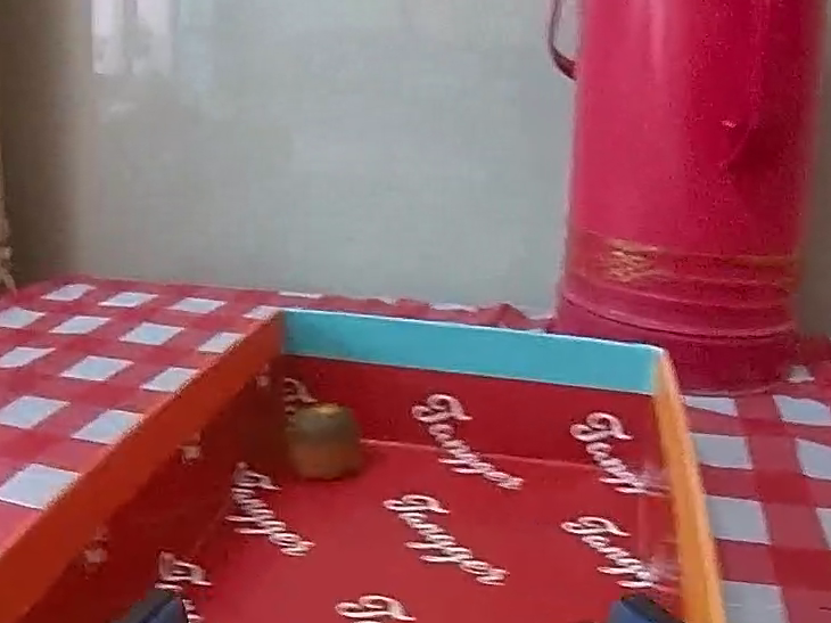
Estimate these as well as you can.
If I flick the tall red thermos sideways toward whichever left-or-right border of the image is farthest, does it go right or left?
left
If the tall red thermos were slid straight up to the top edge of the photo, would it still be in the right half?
yes
